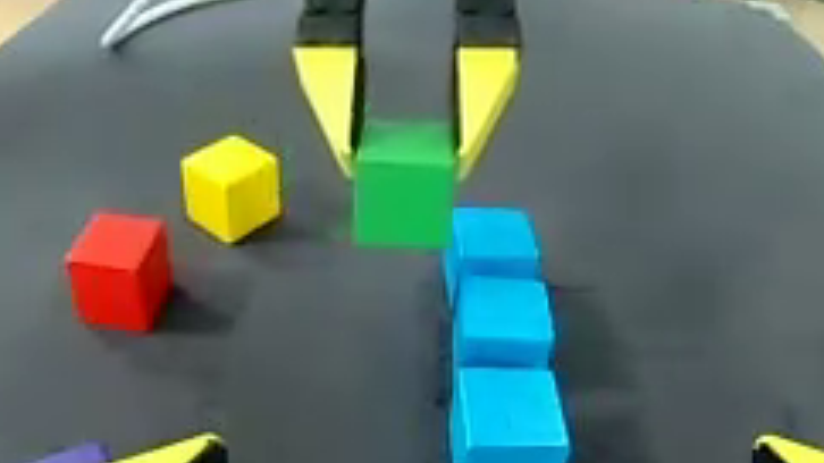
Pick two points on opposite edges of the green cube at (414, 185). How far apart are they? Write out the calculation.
Real span ≈ 2.9 cm
Endpoints: (355, 185), (454, 185)
Apparent span = 454 - 355 = 99 px
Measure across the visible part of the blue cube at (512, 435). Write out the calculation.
Real span ≈ 3.2 cm
Endpoints: (451, 435), (566, 435)
Apparent span = 566 - 451 = 115 px
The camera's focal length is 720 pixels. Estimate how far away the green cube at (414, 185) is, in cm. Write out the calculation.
Depth = focal length × real span / apparent span = 720 × 2.9 / 99 = 21.1 cm
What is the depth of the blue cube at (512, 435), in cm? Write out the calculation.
Depth = focal length × real span / apparent span = 720 × 3.2 / 115 = 20.0 cm
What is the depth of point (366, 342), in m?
0.25
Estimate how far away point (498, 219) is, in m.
0.28
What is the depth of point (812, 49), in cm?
64.7
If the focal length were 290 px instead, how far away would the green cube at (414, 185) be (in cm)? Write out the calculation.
Depth = focal length × real span / apparent span = 290 × 2.9 / 99 = 8.5 cm
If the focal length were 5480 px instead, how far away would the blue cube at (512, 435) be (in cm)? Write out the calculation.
Depth = focal length × real span / apparent span = 5480 × 3.2 / 115 = 152.5 cm
